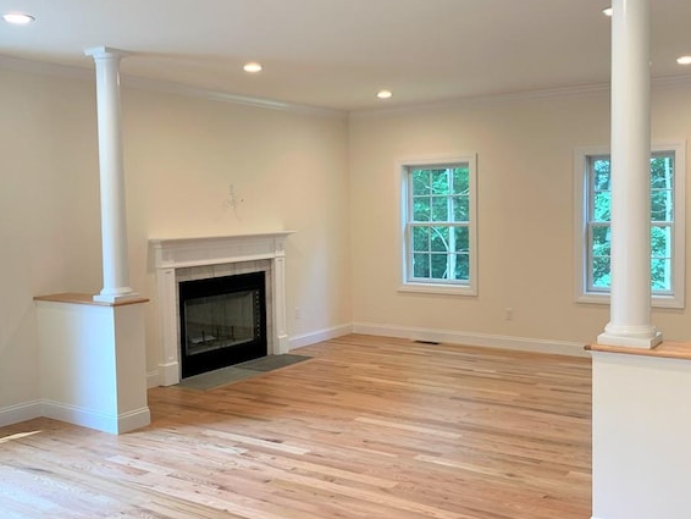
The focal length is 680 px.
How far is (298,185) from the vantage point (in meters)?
7.22

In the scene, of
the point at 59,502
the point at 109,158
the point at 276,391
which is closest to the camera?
the point at 59,502

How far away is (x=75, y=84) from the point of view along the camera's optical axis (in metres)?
5.10

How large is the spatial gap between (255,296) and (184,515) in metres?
3.65

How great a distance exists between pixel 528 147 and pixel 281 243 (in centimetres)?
264

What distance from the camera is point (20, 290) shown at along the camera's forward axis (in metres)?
4.81

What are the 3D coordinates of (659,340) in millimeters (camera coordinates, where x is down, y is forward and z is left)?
(338, 2832, -1318)

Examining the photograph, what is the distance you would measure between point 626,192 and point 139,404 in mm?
3436

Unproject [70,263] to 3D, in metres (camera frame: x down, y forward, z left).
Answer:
(0.03, 5.10, 2.06)

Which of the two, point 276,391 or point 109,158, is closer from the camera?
point 109,158

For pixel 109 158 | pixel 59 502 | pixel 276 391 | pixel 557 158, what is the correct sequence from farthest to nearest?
pixel 557 158 → pixel 276 391 → pixel 109 158 → pixel 59 502

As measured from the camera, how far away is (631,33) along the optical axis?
2.73 m

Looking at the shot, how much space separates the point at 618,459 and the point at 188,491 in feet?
6.94

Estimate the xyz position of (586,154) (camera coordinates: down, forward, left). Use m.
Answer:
(-0.98, 6.34, -2.26)

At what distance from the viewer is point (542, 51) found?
4.80 meters

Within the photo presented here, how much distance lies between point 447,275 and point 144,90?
369 cm

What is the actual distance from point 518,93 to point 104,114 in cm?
393

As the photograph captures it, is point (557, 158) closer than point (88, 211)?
No

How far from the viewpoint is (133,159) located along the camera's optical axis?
18.1ft

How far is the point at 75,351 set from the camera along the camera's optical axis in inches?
186

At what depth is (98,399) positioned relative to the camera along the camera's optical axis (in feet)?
15.2

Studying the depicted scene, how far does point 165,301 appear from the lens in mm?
5782
